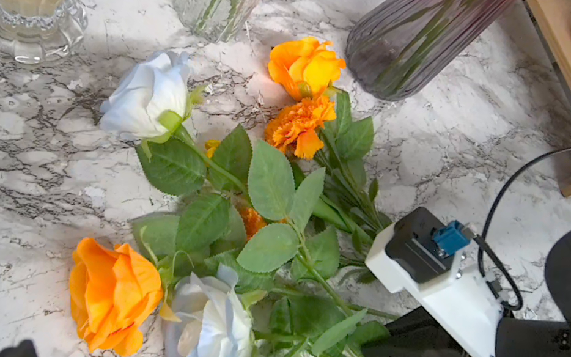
Which is closest to the camera between the point at <464, 139> and the point at <261, 128>? Answer in a sentence. The point at <464, 139> and the point at <261, 128> differ in depth, and the closer of them is the point at <261, 128>.
Which is closest to the camera between the point at <288, 180> and the point at <570, 46>? Answer in a sentence. The point at <288, 180> and the point at <570, 46> differ in depth, and the closer of them is the point at <288, 180>.
Which is closest to the camera between the point at <163, 298> and the point at <414, 117>? Answer in a sentence. The point at <163, 298> and the point at <414, 117> differ in depth, and the closer of them is the point at <163, 298>.
So how far is the point at <464, 139> from the point at <167, 120>? Answer in a sentence. Measured in 3D, the distance from the point at <464, 139> to the point at <167, 120> is 41.9 cm.
How far is the point at <167, 120> from me, looking through this camera? Answer in a sentence. Seen from the camera, the point at <167, 120> lies at a depth of 26.1 cm.
